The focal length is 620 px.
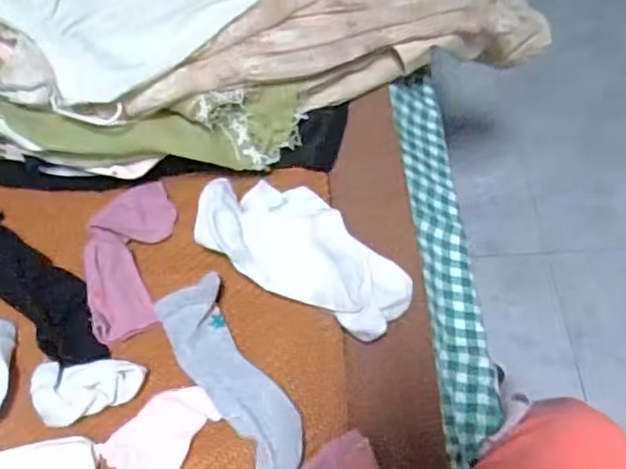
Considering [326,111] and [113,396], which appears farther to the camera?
[326,111]

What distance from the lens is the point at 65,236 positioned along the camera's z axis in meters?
0.62

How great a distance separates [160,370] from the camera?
0.55 metres

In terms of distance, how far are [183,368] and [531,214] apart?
0.96 meters

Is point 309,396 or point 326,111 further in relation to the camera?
point 326,111

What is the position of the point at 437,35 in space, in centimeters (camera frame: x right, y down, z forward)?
(13.4, -21.4, 66.7)

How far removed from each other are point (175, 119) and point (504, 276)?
31.83 inches

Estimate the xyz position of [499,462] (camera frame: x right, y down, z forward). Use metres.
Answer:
(0.139, 0.170, 0.464)

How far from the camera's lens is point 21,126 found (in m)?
0.57

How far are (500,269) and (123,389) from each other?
0.85 metres

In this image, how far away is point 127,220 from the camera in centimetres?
61.0

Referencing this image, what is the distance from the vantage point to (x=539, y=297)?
1.16m

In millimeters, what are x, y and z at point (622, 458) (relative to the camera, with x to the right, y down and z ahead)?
(234, 169, 471)

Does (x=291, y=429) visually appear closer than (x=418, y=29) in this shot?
Yes

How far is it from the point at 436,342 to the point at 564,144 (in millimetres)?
964

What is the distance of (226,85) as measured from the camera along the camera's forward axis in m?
0.59

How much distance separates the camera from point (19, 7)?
570mm

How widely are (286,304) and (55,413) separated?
216mm

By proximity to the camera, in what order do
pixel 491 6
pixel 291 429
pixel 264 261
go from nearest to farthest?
pixel 291 429
pixel 264 261
pixel 491 6

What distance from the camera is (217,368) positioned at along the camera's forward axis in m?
0.52

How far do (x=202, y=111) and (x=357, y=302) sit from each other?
22.4 centimetres

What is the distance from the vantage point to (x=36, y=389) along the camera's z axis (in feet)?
1.72

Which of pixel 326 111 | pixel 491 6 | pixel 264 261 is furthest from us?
pixel 491 6
